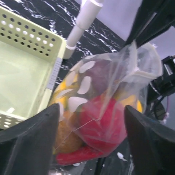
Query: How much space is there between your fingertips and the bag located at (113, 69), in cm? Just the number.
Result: 6.8
